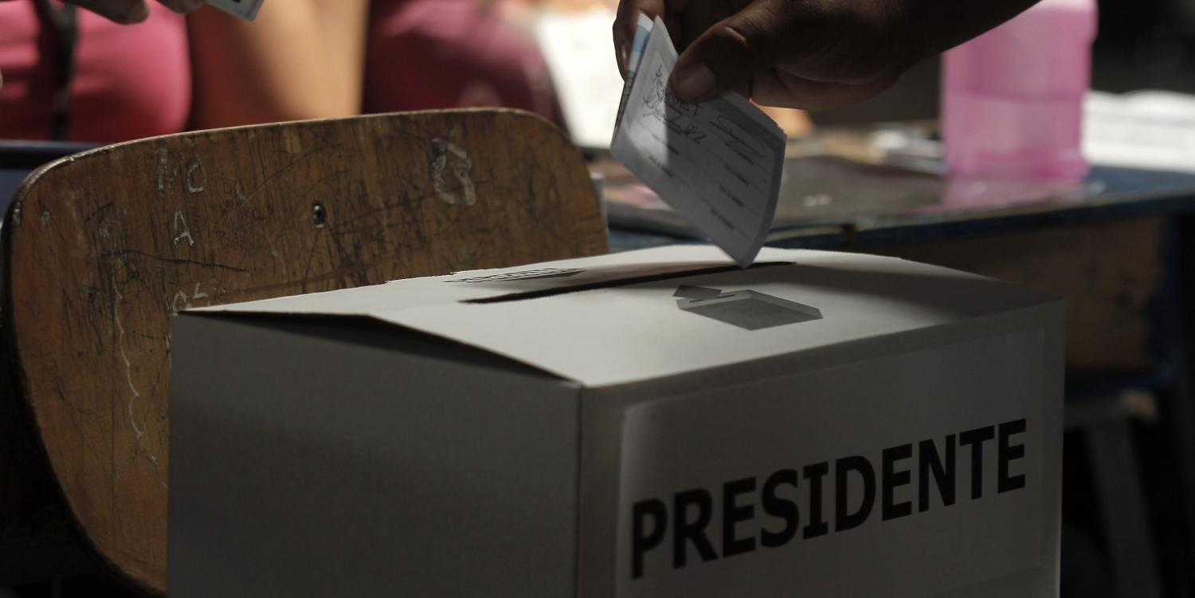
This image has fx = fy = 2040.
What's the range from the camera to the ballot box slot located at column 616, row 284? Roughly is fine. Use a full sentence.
The z-distance from the camera to the ballot box slot located at column 616, row 284 is 1157 millimeters.

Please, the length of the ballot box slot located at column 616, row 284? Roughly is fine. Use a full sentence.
The real-world length of the ballot box slot located at column 616, row 284 comes to approximately 180 millimeters.

